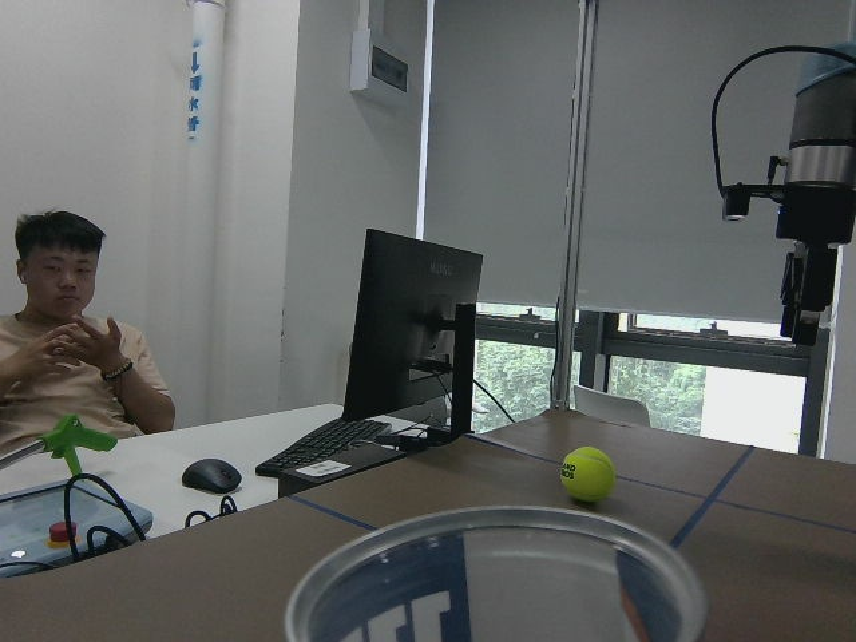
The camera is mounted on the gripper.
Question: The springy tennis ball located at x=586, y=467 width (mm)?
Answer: ~66 millimeters.

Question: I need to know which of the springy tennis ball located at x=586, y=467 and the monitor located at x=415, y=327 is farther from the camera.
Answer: The monitor.

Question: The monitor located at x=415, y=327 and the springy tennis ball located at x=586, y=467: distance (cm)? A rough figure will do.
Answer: ~47 centimeters.

